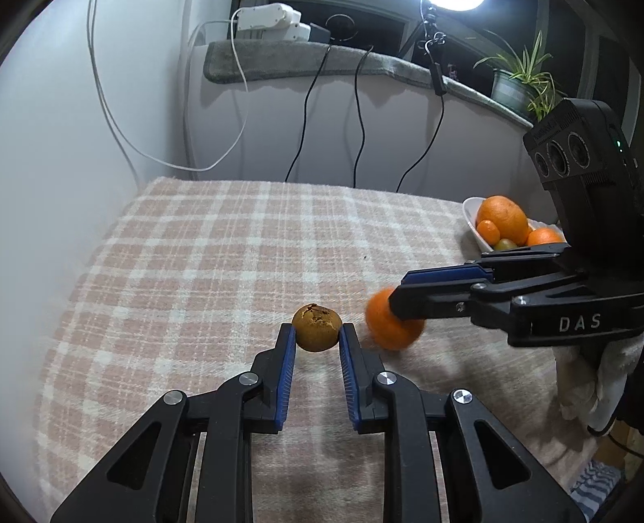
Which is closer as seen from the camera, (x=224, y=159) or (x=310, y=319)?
(x=310, y=319)

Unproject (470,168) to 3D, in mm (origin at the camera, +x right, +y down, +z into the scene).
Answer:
(356, -225, 496)

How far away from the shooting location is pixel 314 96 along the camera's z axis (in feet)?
1.230

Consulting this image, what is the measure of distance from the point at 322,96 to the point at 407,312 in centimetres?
40.9

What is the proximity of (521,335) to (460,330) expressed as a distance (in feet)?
0.403

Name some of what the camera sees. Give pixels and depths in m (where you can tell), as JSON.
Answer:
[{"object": "small brown cracked fruit", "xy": [314, 326], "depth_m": 0.119}, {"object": "potted plant", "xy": [516, 86]}, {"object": "white bowl", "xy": [470, 223], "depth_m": 0.234}]

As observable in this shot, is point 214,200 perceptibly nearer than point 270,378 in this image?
No

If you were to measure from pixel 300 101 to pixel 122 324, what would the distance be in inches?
16.65

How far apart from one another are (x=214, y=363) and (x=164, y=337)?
0.134 feet

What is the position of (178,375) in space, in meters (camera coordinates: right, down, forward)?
(-0.086, 0.067, 0.121)

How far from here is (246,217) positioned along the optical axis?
0.237 meters

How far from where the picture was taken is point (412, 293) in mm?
118

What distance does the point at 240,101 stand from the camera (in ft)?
1.185

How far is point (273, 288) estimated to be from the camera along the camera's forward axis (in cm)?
18.2

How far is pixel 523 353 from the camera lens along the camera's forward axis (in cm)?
16.1

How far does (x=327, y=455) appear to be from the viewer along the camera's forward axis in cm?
10.3

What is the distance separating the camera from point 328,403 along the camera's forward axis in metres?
0.126
